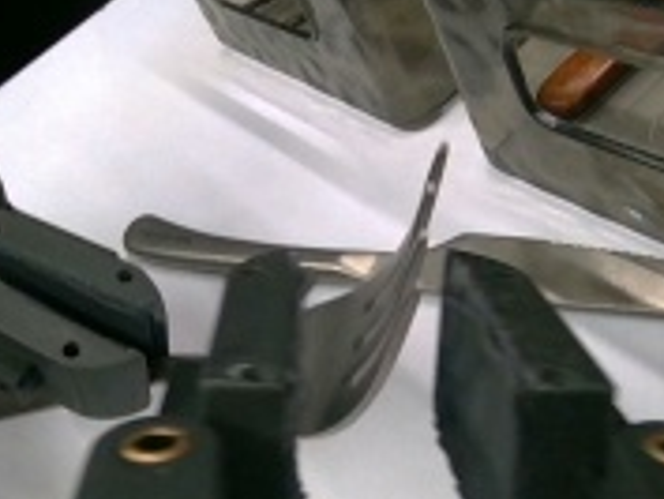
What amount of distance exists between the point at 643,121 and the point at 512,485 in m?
0.18

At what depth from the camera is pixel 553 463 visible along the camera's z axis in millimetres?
76

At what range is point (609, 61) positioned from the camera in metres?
0.24

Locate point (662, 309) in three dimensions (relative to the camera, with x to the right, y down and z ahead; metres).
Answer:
(0.075, 0.014, 0.190)

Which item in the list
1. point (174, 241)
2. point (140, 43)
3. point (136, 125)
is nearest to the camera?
point (174, 241)

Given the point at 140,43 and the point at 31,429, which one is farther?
the point at 140,43

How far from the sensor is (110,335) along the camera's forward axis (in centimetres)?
15.0

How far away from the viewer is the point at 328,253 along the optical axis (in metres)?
0.25

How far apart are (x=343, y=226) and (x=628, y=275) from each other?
0.306ft

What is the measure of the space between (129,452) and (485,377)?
3.7cm

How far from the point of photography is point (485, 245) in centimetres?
22.6

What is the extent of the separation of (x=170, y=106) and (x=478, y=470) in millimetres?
303

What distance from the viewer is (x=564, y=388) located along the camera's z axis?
0.07 meters

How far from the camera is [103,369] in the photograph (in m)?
0.14

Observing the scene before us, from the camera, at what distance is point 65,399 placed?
14.4 cm

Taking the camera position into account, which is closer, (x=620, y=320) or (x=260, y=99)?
(x=620, y=320)

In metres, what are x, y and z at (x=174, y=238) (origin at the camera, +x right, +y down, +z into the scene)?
(-0.056, -0.004, 0.289)

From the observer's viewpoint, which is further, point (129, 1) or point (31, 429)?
point (129, 1)

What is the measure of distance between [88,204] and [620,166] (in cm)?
22.4

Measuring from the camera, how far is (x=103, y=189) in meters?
0.34

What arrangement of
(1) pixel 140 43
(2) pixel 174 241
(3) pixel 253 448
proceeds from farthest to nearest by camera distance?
(1) pixel 140 43
(2) pixel 174 241
(3) pixel 253 448

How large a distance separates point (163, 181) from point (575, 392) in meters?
0.27

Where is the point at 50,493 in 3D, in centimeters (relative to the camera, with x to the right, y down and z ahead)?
(-8.5, 7.3, 24.0)
